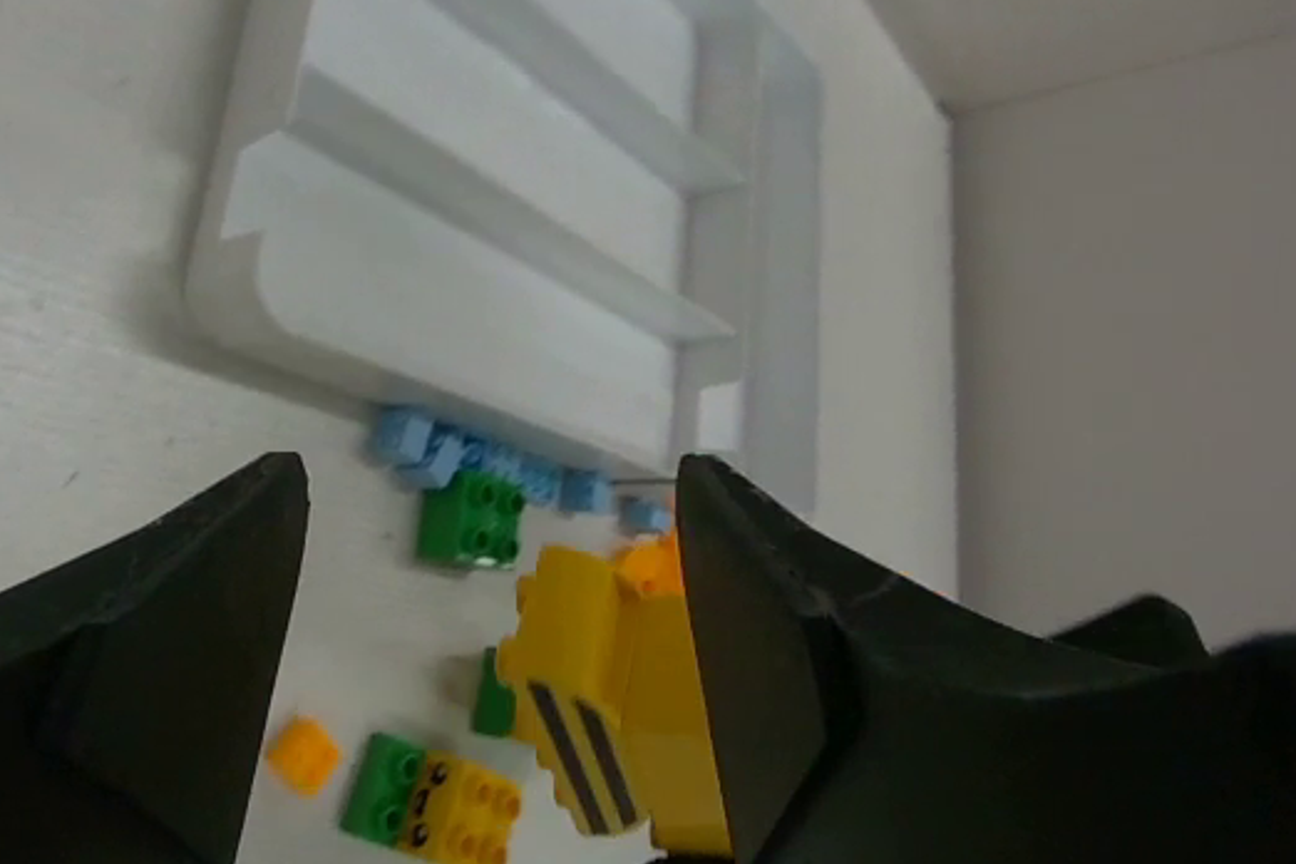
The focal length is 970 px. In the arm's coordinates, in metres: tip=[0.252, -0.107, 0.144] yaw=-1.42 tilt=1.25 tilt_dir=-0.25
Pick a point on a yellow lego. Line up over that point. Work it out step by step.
Yellow lego: at (463, 818)
Spot straight below the gripper: (68, 497)
Gap right in the image: about 0.120 m
Gap up in the image: about -0.098 m
Image right, in the arm's axes = (cos(yaw), sin(yaw)) = (cos(-1.42), sin(-1.42)) = (0.150, -0.989)
Image up, in the arm's axes = (-sin(yaw), cos(yaw)) = (0.989, 0.150)
Move = gap right * image right + gap up * image up = 0.120 * (0.150, -0.989) + (-0.098) * (0.989, 0.150) = (-0.079, -0.133) m
Target = tip + move = (0.252, -0.107) + (-0.079, -0.133) = (0.173, -0.240) m
Distance to move = sqrt((-0.079)^2 + (-0.133)^2) = 0.155 m
Already lined up (within 0.02 m)? 0.155 >= 0.02, so no
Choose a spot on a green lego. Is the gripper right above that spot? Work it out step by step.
Green lego: at (383, 780)
Spot straight below the gripper: (68, 497)
Gap right in the image: about 0.103 m
Gap up in the image: about -0.087 m
Image right, in the arm's axes = (cos(yaw), sin(yaw)) = (cos(-1.42), sin(-1.42)) = (0.150, -0.989)
Image up, in the arm's axes = (-sin(yaw), cos(yaw)) = (0.989, 0.150)
Move = gap right * image right + gap up * image up = 0.103 * (0.150, -0.989) + (-0.087) * (0.989, 0.150) = (-0.071, -0.115) m
Target = tip + move = (0.252, -0.107) + (-0.071, -0.115) = (0.181, -0.222) m
Distance to move = sqrt((-0.071)^2 + (-0.115)^2) = 0.135 m
Lined up (within 0.02 m)? 0.135 >= 0.02, so no
